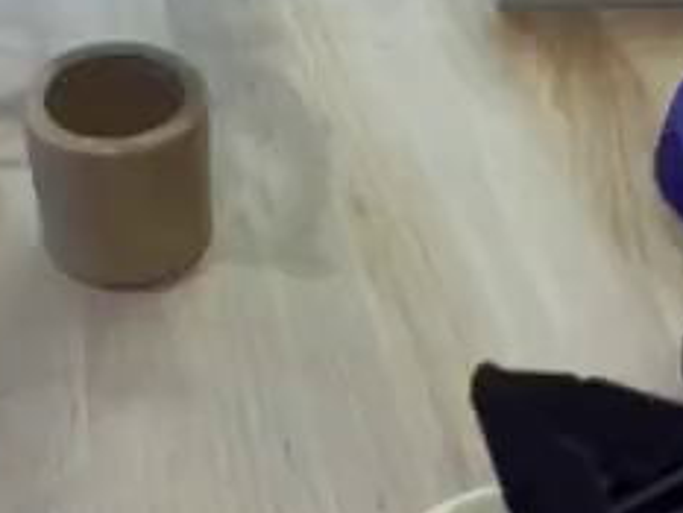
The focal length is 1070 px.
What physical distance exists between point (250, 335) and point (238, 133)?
102 mm

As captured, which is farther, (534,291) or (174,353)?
(534,291)

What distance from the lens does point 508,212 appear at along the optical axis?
0.383m

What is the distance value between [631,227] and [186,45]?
193mm

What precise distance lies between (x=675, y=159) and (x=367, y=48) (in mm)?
134

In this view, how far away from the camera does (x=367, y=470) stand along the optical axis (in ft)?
0.993

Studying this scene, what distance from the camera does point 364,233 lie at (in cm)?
37.2

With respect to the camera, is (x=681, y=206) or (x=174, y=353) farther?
(x=681, y=206)

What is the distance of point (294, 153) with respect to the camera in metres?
0.401

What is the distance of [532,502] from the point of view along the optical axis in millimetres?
158

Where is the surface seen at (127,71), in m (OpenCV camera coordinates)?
(-0.070, -0.060, 0.344)

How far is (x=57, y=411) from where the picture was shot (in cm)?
30.9

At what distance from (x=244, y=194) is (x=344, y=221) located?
37 millimetres

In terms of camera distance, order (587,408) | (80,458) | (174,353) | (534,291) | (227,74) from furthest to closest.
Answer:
(227,74) > (534,291) > (174,353) > (80,458) > (587,408)

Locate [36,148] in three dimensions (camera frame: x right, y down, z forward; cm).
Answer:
(-9.3, -3.3, 31.9)

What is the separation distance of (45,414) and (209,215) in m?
0.088

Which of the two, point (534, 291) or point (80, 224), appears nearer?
point (80, 224)

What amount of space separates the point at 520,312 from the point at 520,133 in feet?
0.304

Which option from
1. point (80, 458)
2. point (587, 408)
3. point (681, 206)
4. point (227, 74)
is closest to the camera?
point (587, 408)

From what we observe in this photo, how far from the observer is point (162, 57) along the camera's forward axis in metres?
0.342

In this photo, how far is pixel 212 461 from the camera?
0.301m

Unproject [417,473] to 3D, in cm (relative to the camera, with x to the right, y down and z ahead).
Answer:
(2.1, 6.1, 30.3)

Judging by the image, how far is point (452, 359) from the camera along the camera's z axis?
1.097ft
